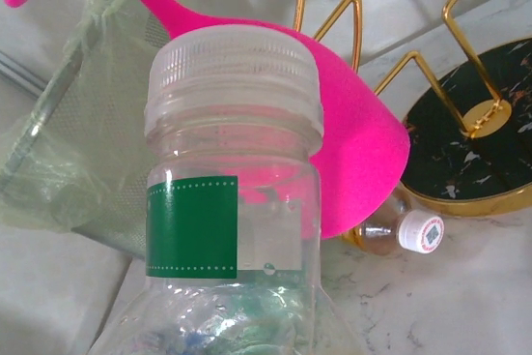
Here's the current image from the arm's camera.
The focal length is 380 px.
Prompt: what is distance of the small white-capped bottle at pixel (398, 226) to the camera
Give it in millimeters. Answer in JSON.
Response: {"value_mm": 285}

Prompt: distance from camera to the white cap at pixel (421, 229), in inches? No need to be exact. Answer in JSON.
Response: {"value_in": 11}

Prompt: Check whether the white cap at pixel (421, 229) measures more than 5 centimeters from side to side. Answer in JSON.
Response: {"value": false}

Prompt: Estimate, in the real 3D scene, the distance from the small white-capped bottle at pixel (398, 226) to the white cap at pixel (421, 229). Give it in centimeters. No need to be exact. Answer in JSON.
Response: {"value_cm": 2}

